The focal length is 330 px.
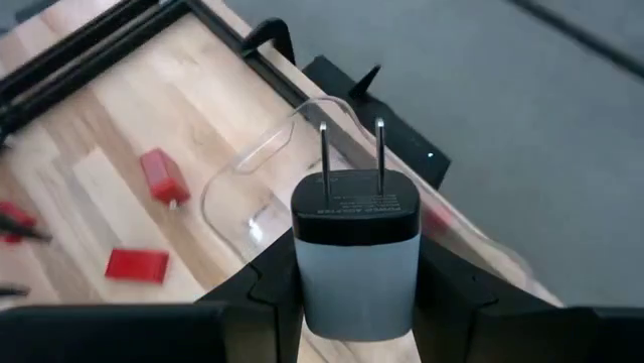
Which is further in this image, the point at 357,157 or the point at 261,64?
the point at 261,64

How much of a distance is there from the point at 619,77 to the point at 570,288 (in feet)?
3.054

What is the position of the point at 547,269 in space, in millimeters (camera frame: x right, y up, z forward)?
(775, -297, 1115)

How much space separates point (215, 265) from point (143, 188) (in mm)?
143

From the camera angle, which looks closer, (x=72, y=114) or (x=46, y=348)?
(x=46, y=348)

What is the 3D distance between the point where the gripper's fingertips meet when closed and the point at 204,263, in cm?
31.3

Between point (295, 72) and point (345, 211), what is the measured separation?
39.9cm

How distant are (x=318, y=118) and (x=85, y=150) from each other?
32.1cm

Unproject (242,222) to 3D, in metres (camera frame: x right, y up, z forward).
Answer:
(-0.096, -0.046, 0.388)

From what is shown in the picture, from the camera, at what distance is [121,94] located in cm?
46.7

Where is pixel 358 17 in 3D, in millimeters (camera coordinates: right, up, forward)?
(171, 792, 1557)

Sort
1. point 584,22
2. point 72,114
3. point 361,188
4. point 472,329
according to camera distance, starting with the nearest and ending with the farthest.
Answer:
point 472,329
point 361,188
point 72,114
point 584,22

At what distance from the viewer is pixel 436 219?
1.187ft

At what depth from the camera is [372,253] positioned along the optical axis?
0.073m

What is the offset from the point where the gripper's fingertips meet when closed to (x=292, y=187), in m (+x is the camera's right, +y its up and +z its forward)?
(-0.048, 0.014, 0.289)

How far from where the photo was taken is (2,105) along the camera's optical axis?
0.455 meters

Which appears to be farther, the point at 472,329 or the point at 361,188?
the point at 361,188

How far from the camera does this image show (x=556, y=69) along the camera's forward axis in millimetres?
1389

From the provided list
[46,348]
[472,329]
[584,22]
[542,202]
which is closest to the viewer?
[46,348]

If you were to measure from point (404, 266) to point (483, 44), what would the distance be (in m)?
1.677

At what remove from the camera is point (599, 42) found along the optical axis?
141.3cm

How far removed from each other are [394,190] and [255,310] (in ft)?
0.147

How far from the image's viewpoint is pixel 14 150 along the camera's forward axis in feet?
1.471

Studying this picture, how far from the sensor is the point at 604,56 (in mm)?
1388

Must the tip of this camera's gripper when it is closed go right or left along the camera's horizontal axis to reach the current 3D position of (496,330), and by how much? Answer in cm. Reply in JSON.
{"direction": "right", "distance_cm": 1.8}

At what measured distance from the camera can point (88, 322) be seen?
0.035m

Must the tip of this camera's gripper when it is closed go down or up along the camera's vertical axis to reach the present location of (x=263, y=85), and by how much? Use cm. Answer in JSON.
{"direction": "up", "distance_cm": 15.4}
